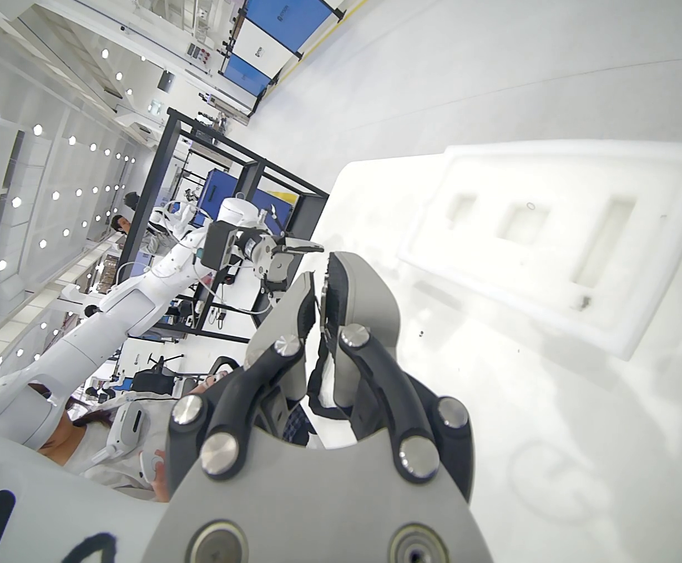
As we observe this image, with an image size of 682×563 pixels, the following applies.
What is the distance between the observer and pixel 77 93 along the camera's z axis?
11.485ft

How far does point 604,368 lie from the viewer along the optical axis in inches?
9.86

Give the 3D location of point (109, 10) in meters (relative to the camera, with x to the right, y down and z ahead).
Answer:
(-2.944, -3.451, 2.666)

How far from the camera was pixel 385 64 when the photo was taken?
1805 mm

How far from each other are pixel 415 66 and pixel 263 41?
3.634 metres

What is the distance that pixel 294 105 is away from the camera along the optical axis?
3364 mm

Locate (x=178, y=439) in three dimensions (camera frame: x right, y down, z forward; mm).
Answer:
(-40, 39, 63)

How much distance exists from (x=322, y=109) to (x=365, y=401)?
3.052m

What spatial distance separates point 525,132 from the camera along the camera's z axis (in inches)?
35.84

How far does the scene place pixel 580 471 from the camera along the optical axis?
242 millimetres

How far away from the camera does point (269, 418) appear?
0.077 m

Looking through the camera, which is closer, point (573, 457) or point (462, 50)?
point (573, 457)

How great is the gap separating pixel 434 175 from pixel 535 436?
1.251 ft

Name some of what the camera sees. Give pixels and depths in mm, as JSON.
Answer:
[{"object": "tray", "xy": [537, 240], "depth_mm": 301}]

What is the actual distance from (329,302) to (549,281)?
0.921 ft

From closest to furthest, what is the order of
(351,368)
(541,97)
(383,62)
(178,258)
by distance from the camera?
(351,368) < (178,258) < (541,97) < (383,62)

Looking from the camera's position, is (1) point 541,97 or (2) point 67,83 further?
(2) point 67,83

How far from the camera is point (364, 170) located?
65.0 cm
